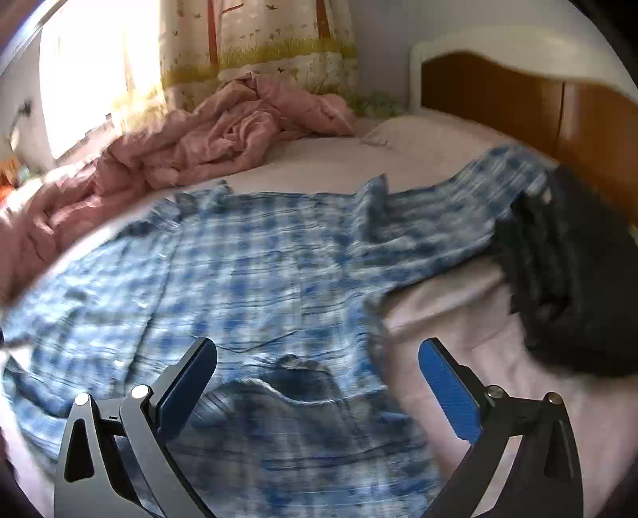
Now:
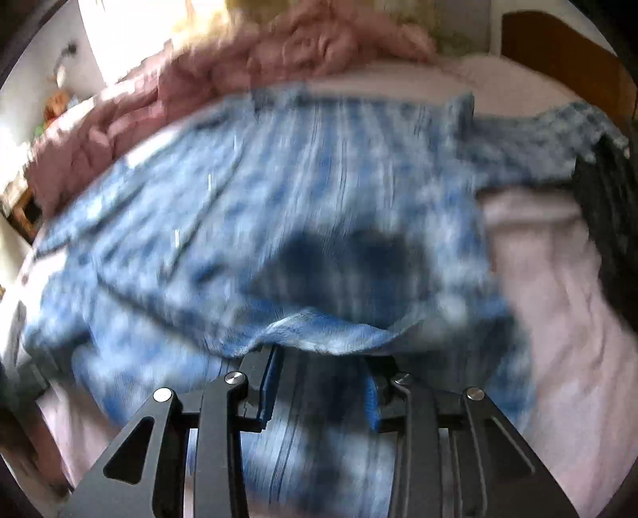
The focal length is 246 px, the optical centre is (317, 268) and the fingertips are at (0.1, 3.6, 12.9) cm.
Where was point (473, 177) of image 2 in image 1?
[377, 290]
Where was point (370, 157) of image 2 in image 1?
[280, 274]
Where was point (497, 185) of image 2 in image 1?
[405, 285]
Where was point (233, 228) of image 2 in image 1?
[167, 357]
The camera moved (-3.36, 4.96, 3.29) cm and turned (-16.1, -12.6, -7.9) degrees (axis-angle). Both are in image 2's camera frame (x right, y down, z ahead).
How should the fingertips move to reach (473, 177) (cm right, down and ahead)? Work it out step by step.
In image 1: (377, 290)
Lens distortion: too large to triangulate
Depth by eye ≈ 18.9 cm
Right of the camera ≈ 15.0 cm
Down from the camera ≈ -8.7 cm
From the fingertips = (right, down, depth) - fingertips = (15.0, -8.7, 18.9) - (0.1, 3.6, 12.9) = (14.9, -12.3, 6.0) cm
Between the fingers? no
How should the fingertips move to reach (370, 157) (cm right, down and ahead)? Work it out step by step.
In image 1: (280, 274)
Lens distortion: too large to triangulate
Depth by eye ≈ 24.6 cm
Right of the camera ≈ 5.8 cm
Down from the camera ≈ -12.2 cm
From the fingertips = (right, down, depth) - fingertips = (5.8, -12.2, 24.6) - (0.1, 3.6, 12.9) = (5.7, -15.8, 11.7) cm
Between the fingers? no
